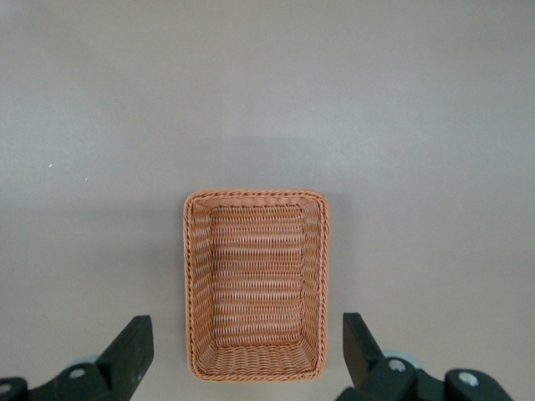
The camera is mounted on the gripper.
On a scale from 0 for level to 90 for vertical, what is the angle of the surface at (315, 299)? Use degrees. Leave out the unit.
63
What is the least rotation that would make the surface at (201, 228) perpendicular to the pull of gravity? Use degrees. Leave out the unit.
62
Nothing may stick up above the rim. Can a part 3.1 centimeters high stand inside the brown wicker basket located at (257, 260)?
yes
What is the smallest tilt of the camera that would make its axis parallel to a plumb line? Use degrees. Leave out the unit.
5
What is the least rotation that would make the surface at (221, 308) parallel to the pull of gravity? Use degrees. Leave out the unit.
90
